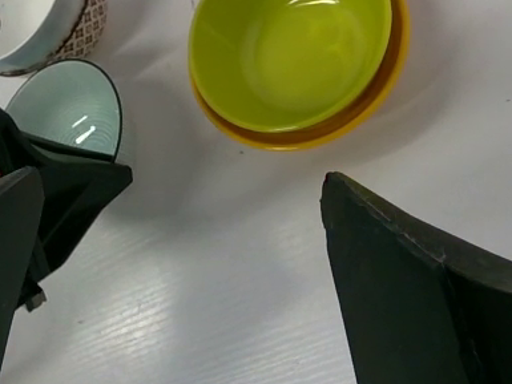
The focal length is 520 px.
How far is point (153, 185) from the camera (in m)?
0.360
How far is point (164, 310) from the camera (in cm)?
33.2
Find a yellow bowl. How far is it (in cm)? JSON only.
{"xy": [293, 134], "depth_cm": 26.8}
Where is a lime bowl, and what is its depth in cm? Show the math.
Location: (293, 28)
Edges: (190, 33), (390, 33)
Size in pixels = 390 − 190 = 200 px
Real size ≈ 11.1 cm
Depth = focal length × real size / size in pixels = 520 × 11.1 / 200 = 28.9 cm
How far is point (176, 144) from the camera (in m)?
0.360
